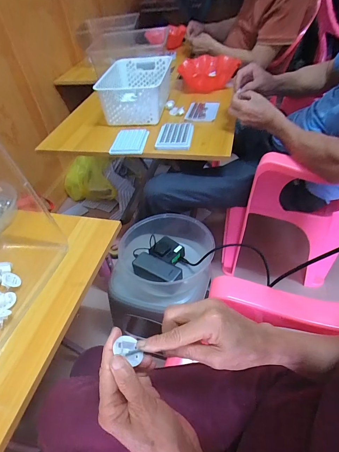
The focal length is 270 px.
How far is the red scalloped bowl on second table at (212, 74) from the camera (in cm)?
103.3
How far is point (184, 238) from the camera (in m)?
0.664
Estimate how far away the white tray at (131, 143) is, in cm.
79.3
